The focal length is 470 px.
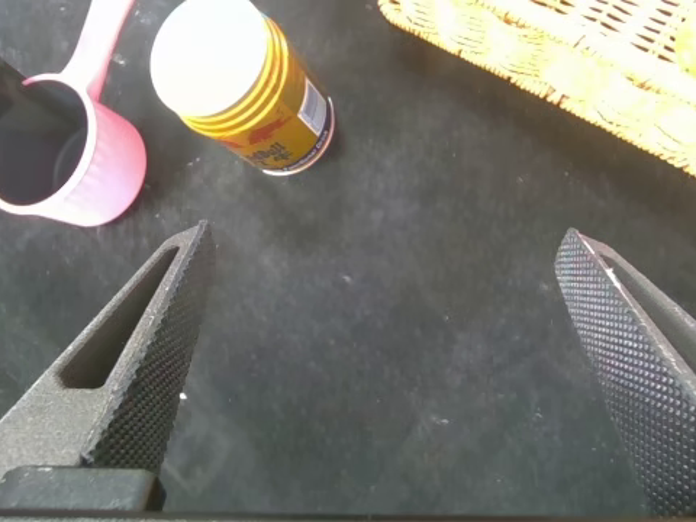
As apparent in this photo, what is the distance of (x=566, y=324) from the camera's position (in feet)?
0.78

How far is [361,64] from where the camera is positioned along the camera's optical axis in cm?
28.6

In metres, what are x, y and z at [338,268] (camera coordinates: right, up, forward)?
(-0.005, -0.005, 0.278)

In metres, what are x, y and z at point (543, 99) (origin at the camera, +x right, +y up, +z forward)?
(0.105, 0.087, 0.252)

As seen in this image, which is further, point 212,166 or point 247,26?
point 212,166

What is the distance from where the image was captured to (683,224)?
22.7 centimetres

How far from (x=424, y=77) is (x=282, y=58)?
94 mm

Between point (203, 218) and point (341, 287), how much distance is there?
0.346ft

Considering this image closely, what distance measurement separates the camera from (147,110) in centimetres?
33.1

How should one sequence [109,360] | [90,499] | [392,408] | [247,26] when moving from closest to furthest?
[90,499] < [109,360] < [247,26] < [392,408]

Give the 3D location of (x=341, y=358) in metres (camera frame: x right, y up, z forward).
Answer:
(-0.004, -0.057, 0.272)

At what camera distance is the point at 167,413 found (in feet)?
0.31

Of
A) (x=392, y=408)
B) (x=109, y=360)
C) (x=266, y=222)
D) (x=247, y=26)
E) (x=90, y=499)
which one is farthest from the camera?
(x=266, y=222)

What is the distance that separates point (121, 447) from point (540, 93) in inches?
9.97

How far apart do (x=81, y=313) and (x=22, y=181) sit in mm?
95

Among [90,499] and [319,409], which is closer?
[90,499]

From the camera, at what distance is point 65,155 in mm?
323

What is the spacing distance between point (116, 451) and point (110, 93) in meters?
0.34

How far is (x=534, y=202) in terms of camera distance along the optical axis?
0.25 m

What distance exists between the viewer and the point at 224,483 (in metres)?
0.29

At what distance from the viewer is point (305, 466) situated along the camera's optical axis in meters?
0.27

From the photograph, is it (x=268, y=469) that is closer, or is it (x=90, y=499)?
(x=90, y=499)

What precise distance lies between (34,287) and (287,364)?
20.8 centimetres
